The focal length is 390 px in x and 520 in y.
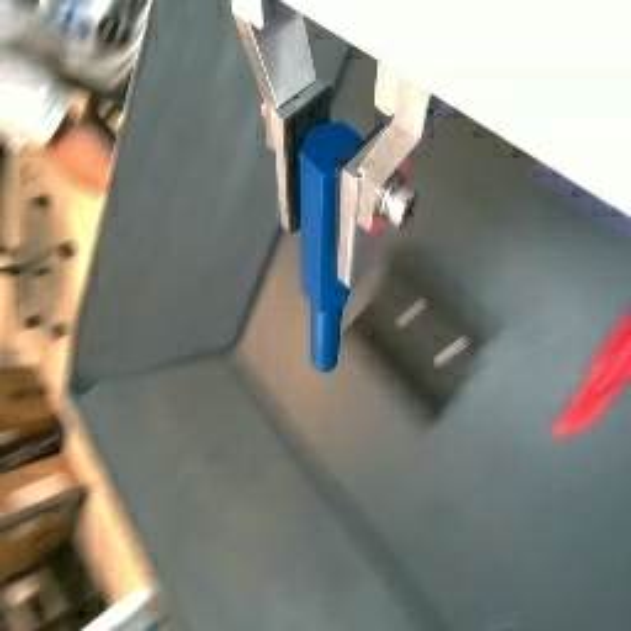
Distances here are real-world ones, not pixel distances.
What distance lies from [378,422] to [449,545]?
121 mm

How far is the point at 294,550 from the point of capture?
455 millimetres

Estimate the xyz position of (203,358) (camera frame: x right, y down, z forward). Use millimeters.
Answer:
(-157, 49, 572)

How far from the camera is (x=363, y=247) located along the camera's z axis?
12.5cm

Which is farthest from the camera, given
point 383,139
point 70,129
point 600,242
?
point 70,129

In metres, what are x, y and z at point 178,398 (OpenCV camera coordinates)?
(-0.185, 0.088, 0.545)

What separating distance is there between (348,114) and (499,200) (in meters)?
0.187

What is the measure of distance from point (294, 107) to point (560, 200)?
318mm

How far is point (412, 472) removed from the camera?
42.6cm

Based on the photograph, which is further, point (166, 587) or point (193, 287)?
point (193, 287)

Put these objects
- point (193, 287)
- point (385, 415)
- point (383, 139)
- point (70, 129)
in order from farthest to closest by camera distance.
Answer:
1. point (70, 129)
2. point (193, 287)
3. point (385, 415)
4. point (383, 139)

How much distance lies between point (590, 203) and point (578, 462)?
0.172 meters

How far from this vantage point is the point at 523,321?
0.362m

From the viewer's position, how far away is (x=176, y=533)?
46.8 centimetres

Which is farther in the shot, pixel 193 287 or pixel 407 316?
pixel 193 287

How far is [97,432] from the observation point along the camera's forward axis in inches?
20.56

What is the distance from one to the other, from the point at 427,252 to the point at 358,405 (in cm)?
15.6

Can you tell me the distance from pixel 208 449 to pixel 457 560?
31.6 centimetres

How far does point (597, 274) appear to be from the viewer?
1.080ft

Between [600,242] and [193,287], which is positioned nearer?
[600,242]

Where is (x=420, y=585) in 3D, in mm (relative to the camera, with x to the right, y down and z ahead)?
(124, 226, 425)

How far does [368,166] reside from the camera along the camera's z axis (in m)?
0.106

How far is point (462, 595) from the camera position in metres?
0.401
